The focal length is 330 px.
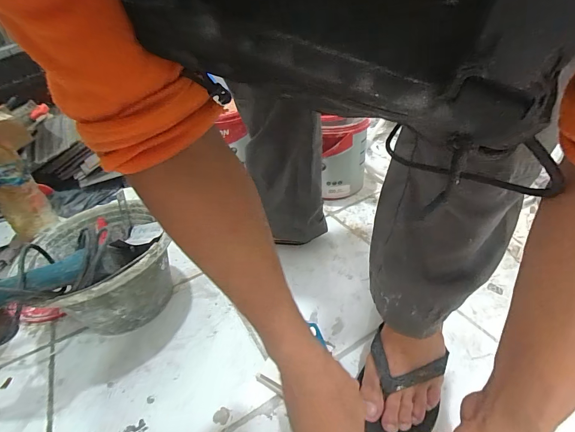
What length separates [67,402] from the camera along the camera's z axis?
48.0 cm

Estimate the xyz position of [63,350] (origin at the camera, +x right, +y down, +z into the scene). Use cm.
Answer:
(-36.8, 22.1, 53.8)

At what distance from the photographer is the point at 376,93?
0.165 meters

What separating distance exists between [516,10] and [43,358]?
28.05 inches

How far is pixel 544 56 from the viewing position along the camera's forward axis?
0.367 feet

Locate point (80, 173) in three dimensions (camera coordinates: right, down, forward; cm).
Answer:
(-59.4, -12.1, 93.9)

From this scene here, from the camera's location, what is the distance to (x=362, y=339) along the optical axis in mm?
508

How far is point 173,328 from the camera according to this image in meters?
0.566

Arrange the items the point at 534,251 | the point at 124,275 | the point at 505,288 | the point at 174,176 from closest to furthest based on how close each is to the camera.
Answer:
the point at 534,251, the point at 174,176, the point at 124,275, the point at 505,288

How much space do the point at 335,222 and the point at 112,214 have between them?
46.9 cm

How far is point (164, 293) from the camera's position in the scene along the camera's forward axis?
1.973ft

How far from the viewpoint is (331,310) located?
0.567m

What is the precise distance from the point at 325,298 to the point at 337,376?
285mm

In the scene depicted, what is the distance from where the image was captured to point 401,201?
434mm

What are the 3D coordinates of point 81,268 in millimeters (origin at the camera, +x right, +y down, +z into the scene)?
(-275, 70, 437)

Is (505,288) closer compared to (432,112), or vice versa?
(432,112)

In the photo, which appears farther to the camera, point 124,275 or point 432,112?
point 124,275

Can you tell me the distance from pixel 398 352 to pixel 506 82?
0.390 meters

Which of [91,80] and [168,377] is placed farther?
[168,377]

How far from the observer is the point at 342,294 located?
0.591m

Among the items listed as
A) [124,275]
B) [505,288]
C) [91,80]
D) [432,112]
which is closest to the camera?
[432,112]

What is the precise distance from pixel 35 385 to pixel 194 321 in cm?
24.6
